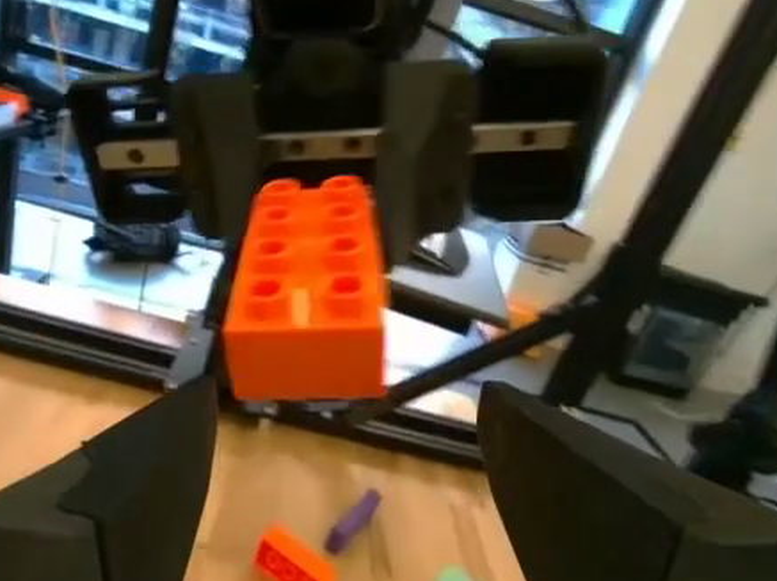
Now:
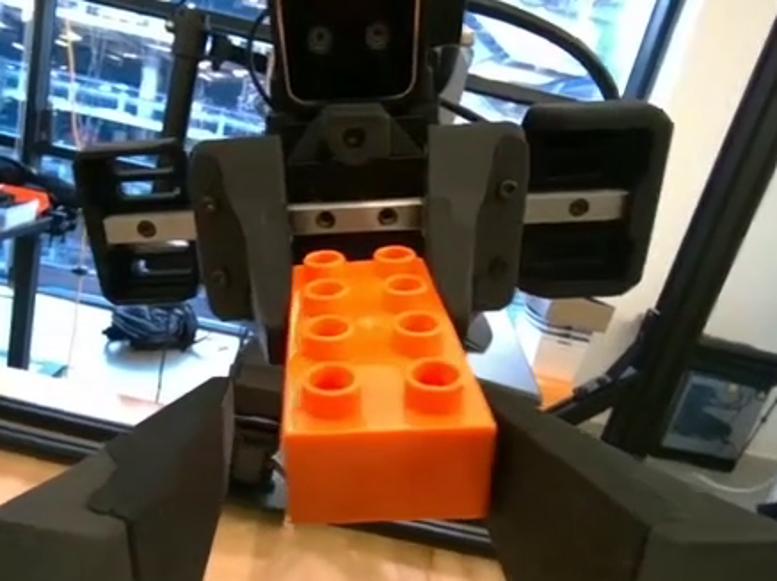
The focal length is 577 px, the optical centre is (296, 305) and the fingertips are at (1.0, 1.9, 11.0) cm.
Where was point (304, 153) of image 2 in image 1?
[278, 84]
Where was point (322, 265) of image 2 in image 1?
[278, 193]
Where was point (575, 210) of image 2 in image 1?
[525, 140]
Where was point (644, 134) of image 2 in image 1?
[587, 70]
